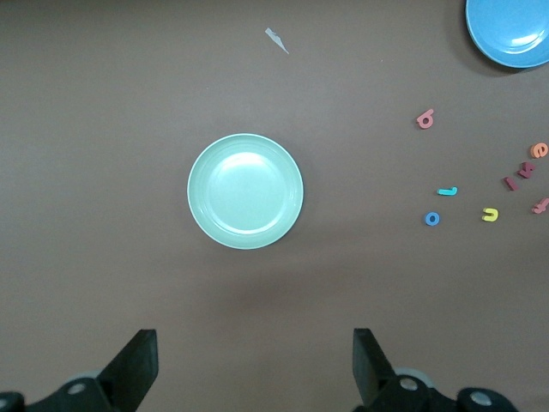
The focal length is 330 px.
What is the true 3D distance from the green plate at (246, 192) to the surface at (119, 126), in centimetres? Format: JSON
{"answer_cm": 24.7}
Distance of the green plate at (246, 192) from the lens, in centimetres? Format: JSON
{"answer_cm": 58.7}
Need depth of the surface at (452, 382) from the camera. I need it in centimetres. Format: JSON
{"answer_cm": 64.4}
Is the surface at (160, 271) more distant from the camera than 40 cm? Format: JSON
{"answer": true}
